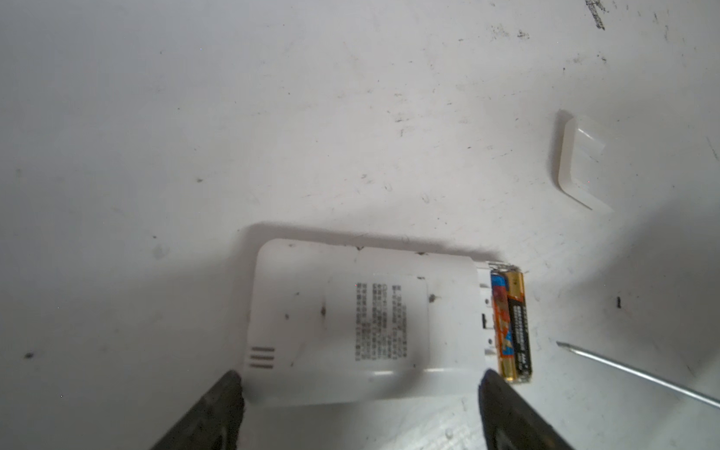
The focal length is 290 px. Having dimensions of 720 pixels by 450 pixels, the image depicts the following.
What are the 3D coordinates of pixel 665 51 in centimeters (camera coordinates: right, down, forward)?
(28.3, -15.1, 26.7)

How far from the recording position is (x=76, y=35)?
11.6cm

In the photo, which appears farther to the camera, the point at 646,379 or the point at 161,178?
the point at 646,379

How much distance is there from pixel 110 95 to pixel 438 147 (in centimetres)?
14.8

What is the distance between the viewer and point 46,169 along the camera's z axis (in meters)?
0.10

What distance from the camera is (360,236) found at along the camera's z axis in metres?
0.13

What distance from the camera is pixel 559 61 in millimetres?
212

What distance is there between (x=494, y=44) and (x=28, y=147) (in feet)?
0.80

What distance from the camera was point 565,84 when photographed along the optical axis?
207mm

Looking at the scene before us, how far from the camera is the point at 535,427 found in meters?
0.07

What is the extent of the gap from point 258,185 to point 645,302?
0.23m

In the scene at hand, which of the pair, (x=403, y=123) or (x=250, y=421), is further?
(x=403, y=123)

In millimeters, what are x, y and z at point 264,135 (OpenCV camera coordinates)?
(-43, -37, 129)

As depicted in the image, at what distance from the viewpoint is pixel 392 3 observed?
0.17m

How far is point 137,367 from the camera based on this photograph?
101mm

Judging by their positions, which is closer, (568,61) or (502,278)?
(502,278)

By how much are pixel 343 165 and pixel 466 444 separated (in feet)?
0.42

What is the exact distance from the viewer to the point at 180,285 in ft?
0.36

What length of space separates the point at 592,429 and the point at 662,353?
0.07 metres

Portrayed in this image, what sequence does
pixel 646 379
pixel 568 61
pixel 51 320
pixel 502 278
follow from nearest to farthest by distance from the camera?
pixel 51 320 < pixel 502 278 < pixel 646 379 < pixel 568 61

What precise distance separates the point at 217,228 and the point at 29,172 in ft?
0.21

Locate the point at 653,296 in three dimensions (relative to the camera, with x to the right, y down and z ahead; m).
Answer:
(0.184, 0.042, 0.185)

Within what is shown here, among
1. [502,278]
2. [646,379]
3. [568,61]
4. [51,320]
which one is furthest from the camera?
[568,61]
